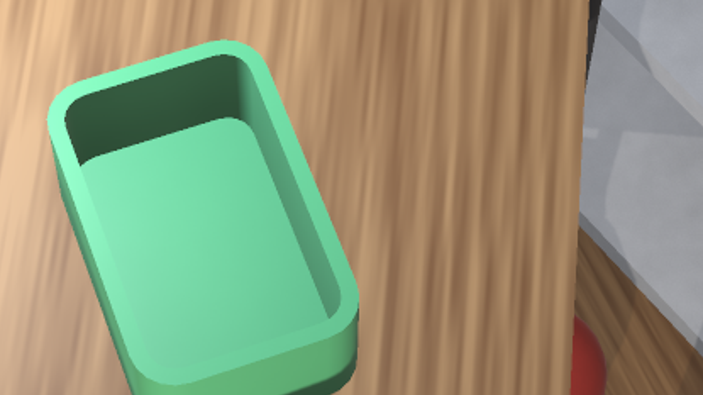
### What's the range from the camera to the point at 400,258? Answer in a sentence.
The camera is 82.3 centimetres from the point at 400,258.

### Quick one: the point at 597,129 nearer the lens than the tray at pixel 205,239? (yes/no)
No

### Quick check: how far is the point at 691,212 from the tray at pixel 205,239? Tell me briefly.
Roughly 72.9 centimetres in a straight line.

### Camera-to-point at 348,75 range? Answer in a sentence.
That's 85.7 centimetres.

